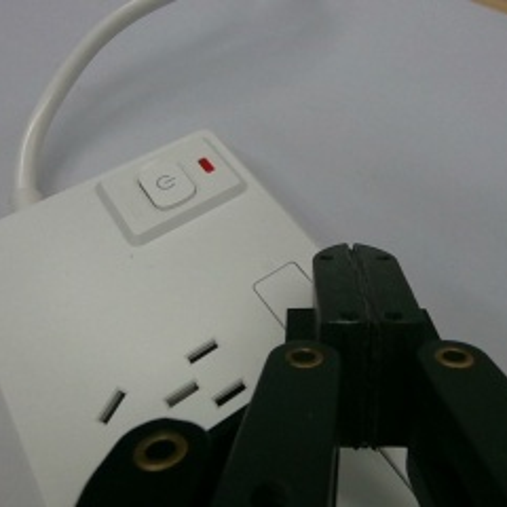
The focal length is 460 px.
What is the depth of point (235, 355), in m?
0.110
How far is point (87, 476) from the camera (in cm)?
9.5
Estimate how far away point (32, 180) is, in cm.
15.8
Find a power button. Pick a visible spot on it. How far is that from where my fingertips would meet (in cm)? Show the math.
Where the fingertips would meet: pixel (346, 280), depth ~ 11.2 cm
Power button: pixel (170, 186), depth ~ 13.6 cm
Ahead = object depth - fingertip depth = 13.6 - 11.2 = 2.4 cm
Right of the fingertips ~ -5.0 cm
Down from the fingertips ~ -2.6 cm
Total distance = sqrt(ahead**2 + right**2 + down**2) = sqrt(2.4**2 + (-5.0)**2 + (-2.6)**2) = 6.1 cm
